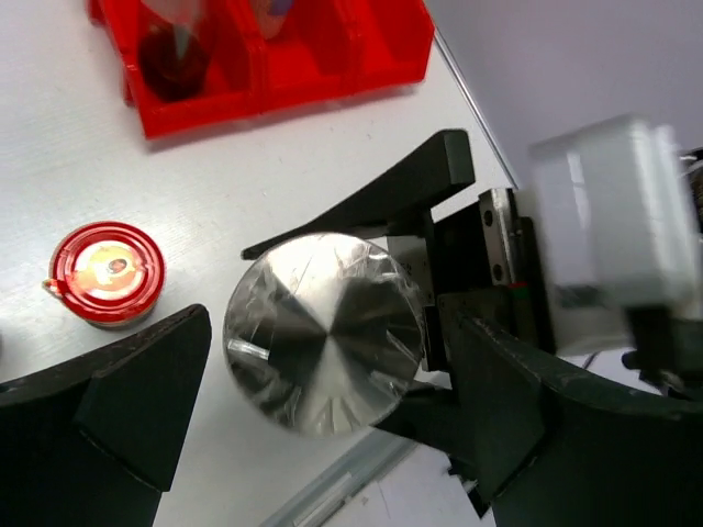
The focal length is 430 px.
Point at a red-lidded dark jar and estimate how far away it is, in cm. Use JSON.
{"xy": [108, 268], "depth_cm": 27.2}
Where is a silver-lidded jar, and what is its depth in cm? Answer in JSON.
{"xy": [323, 332], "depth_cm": 14.9}
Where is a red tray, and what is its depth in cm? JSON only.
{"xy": [337, 48], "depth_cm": 48.9}
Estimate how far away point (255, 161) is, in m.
0.474
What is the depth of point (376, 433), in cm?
47.2
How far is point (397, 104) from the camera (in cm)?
57.6
